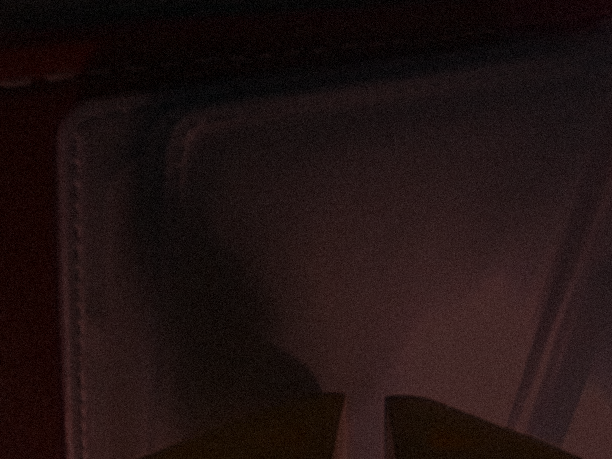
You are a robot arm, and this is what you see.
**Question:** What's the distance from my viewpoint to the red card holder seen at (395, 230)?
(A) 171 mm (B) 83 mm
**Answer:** B

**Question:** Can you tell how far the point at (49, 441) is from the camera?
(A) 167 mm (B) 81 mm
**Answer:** B

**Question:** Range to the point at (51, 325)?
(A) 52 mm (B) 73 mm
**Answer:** B

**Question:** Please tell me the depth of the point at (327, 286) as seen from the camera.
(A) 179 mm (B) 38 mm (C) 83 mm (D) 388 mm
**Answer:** C

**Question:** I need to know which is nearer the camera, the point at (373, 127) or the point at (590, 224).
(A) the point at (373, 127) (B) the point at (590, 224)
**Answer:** A

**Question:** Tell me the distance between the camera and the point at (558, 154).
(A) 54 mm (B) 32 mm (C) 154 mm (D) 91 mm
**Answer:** D

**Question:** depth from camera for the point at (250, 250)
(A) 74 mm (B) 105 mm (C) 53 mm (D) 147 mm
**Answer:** A

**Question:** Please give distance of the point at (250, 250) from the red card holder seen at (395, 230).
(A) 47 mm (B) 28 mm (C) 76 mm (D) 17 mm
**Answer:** D

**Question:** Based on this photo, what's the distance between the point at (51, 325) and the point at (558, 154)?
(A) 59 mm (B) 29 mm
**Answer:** A

